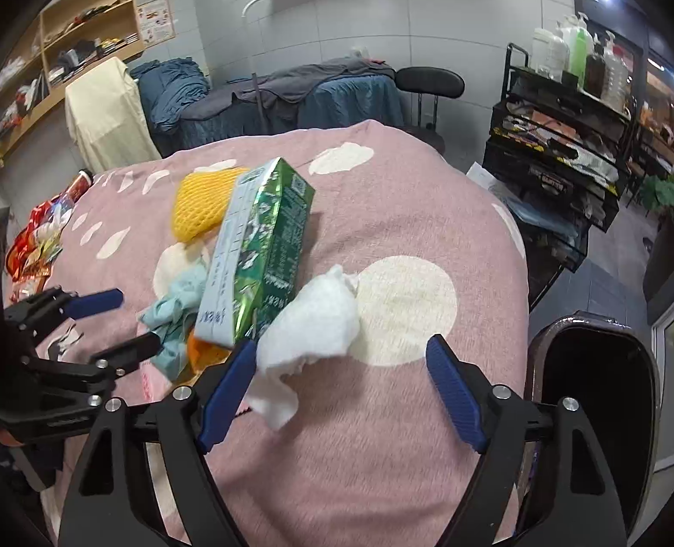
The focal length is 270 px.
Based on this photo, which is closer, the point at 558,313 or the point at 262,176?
the point at 262,176

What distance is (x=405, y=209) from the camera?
18.6 centimetres

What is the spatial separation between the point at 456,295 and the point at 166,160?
601mm

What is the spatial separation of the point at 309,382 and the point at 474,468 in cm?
9.6

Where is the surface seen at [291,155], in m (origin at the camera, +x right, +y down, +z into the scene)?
(-0.053, -0.138, 0.285)

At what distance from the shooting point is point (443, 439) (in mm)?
95

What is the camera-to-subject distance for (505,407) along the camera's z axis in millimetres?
61

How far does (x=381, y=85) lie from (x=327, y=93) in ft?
0.973

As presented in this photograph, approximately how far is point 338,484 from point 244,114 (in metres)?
1.085

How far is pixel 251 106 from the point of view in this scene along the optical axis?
774mm

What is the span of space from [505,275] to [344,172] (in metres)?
0.161

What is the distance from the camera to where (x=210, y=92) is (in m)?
1.512

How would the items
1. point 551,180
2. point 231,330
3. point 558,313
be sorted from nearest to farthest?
point 231,330
point 551,180
point 558,313

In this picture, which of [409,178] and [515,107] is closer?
[409,178]

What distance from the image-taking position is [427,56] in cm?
83.8

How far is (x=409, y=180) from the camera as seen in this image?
212 mm

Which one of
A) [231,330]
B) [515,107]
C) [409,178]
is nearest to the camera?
[231,330]

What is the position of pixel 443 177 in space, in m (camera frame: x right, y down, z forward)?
(0.100, -0.090, 0.223)

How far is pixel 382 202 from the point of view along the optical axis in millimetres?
195

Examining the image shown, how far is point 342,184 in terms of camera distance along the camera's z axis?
0.711ft

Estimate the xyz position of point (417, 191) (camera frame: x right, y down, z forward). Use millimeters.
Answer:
(64, -66, 200)

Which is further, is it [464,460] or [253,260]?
[253,260]

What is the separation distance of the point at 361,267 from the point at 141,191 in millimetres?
479
